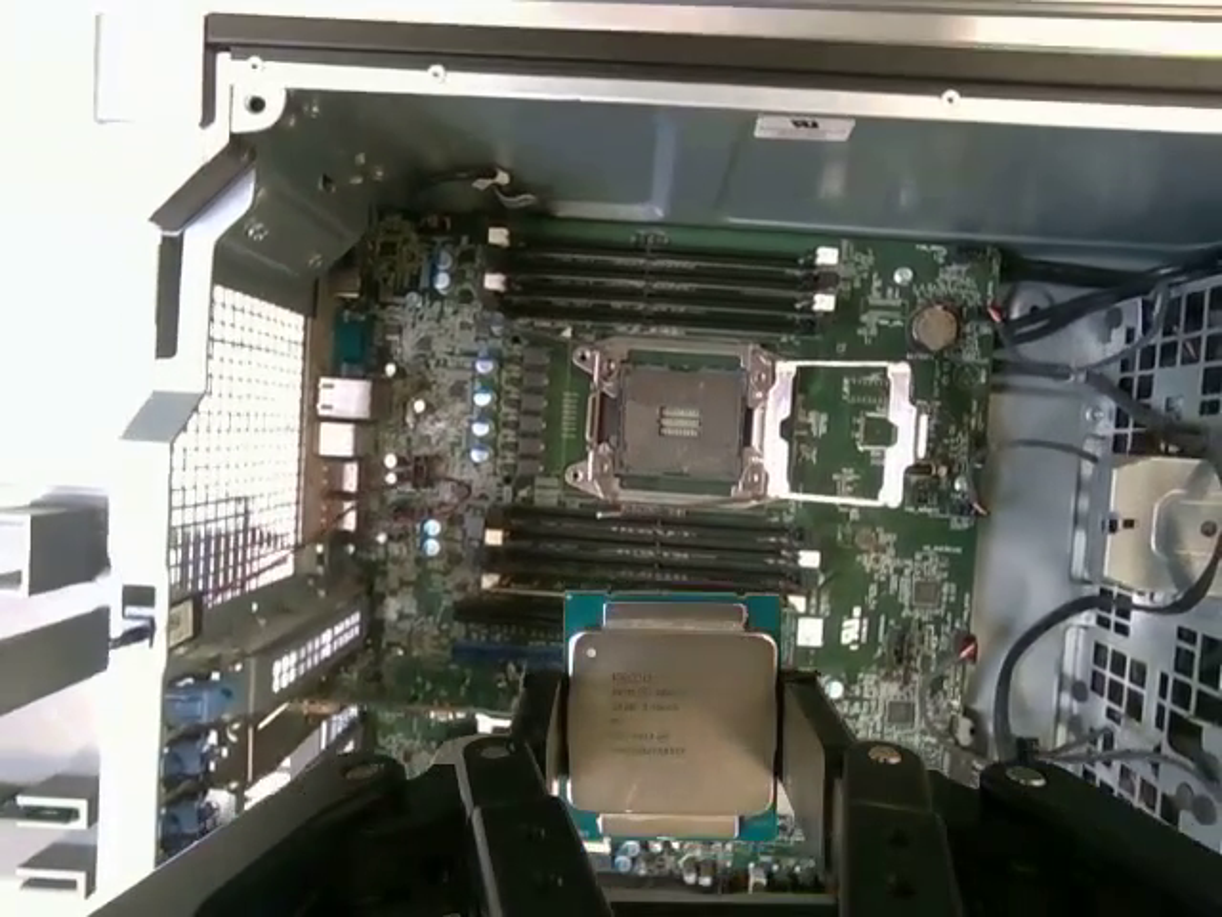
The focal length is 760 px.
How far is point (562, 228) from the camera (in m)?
0.351
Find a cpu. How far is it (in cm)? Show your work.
Location: (674, 715)
Opposite edges: (661, 837), (666, 596)
Apparent size = √((666 − 661)² + (837 − 596)²) = 241 px
Actual size ≈ 5.0 cm
Distance from the camera = focal length × actual size / apparent size = 760 × 5.0 / 241 = 15.8 cm
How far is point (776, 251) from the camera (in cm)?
34.8
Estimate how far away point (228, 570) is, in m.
0.270
